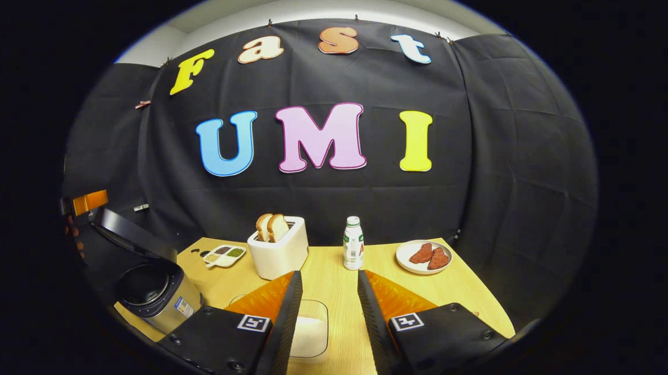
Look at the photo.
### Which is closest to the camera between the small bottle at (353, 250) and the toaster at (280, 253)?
The toaster.

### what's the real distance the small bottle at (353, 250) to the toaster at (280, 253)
22.3 cm.

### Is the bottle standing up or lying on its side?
The bottle is standing upright.

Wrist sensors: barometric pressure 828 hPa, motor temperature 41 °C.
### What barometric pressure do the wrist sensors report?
828 hPa

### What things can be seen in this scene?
There is a white toaster with bread, a bottle, a plate of reddish-brown food, a tray with compartments, a dark-topped appliance, a wooden table and colourful letters on a black curtain.

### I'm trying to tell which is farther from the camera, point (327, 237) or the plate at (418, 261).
Point (327, 237).

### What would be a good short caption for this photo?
A two-fingered gripper reaches over a wooden table set with breakfast items in front of a black curtain.

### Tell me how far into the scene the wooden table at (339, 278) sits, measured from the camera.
50.7 cm.

